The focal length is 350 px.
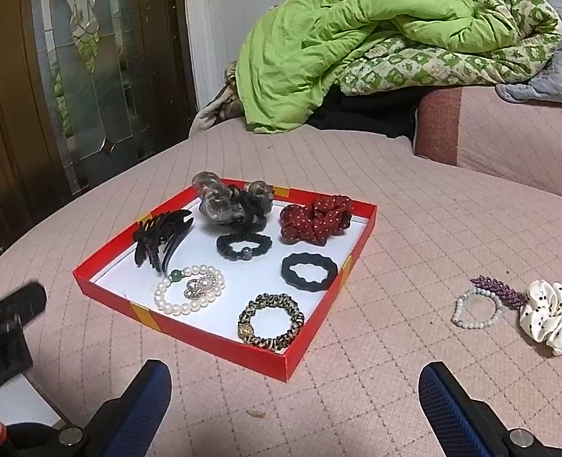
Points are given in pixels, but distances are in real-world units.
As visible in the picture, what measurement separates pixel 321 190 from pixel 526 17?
0.612 metres

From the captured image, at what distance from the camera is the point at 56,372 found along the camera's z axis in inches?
10.61

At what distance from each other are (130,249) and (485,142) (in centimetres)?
68.4

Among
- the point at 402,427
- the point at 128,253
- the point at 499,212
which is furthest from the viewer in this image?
the point at 499,212

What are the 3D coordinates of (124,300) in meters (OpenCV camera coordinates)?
(-0.146, 0.063, 0.293)

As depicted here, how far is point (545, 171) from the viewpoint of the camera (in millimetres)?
564

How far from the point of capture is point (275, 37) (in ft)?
2.660

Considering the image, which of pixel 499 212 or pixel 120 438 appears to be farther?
pixel 499 212

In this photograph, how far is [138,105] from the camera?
1.087 m

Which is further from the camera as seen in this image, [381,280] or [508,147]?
[508,147]

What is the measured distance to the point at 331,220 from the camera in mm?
375

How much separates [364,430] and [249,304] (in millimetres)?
150

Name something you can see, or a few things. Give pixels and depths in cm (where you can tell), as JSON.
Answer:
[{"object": "pink bed", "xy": [358, 444], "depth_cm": 19.3}, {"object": "red cardboard tray", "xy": [284, 362], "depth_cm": 22.9}, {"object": "loose bead bracelet", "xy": [474, 309]}]

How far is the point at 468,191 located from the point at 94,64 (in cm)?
107.4

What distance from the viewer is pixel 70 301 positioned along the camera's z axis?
345 millimetres

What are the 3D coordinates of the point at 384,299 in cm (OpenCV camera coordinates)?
(10.0, 6.7, 32.0)

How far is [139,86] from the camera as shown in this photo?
106.7 centimetres

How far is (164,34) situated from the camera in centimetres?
107.8
